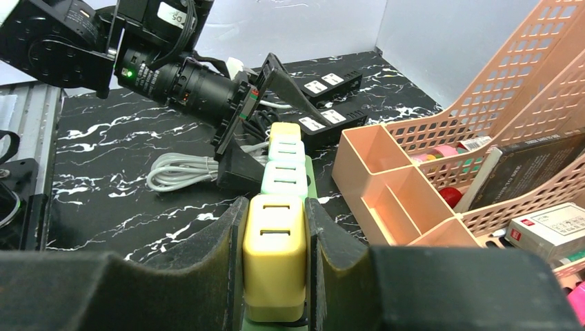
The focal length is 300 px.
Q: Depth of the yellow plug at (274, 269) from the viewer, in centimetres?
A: 11.4
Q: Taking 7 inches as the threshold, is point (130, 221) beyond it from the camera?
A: yes
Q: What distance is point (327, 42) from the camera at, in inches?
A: 29.2
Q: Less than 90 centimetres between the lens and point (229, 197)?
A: yes
